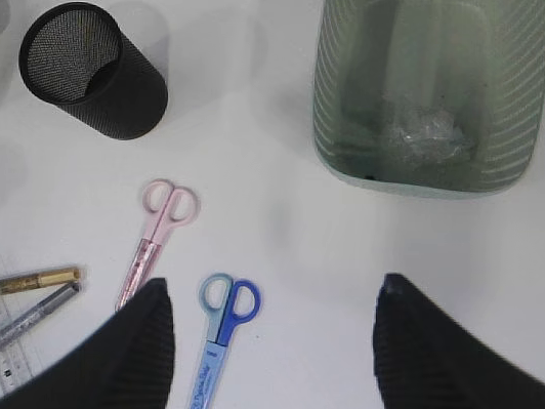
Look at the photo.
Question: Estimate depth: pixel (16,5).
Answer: approximately 0.515 m

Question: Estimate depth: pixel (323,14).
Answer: approximately 0.371 m

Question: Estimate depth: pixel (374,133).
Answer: approximately 0.436 m

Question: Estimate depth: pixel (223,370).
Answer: approximately 0.429 m

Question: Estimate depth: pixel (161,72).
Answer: approximately 0.480 m

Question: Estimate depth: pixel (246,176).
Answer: approximately 0.451 m

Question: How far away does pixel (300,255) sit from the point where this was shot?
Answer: approximately 0.433 m

